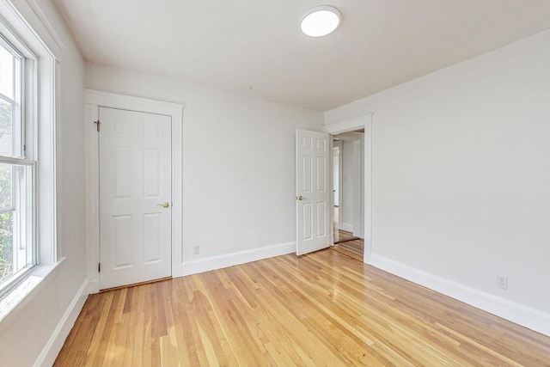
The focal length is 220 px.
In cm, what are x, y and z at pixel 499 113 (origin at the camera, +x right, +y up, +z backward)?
(209, 65, -205)

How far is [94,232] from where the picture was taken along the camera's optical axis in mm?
2334

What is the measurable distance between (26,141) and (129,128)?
114cm

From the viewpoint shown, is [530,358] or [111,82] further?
[111,82]

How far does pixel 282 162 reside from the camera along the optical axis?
142 inches

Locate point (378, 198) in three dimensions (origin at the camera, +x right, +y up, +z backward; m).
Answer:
(1.46, -0.22, -3.11)

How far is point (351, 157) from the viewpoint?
16.6ft

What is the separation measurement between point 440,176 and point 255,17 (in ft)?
8.05

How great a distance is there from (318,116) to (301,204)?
5.43 ft

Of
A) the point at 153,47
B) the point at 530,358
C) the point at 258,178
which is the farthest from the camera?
the point at 258,178

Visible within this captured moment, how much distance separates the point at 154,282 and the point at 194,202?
1033 mm

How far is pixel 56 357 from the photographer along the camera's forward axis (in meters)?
1.50

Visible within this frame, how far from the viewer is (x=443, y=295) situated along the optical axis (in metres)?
2.38

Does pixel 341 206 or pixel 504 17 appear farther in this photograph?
pixel 341 206

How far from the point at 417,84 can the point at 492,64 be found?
26.6 inches

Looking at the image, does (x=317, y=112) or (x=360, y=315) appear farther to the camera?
(x=317, y=112)

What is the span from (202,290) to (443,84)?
3.50 meters

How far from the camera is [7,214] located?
1.25m

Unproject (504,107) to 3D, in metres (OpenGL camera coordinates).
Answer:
(2.10, 0.70, -2.02)

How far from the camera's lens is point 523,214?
1.92 meters

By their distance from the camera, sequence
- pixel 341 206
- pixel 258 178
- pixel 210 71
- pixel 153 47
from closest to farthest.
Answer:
pixel 153 47 → pixel 210 71 → pixel 258 178 → pixel 341 206

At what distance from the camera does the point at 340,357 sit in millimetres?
1540

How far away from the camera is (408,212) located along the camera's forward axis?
2.77m
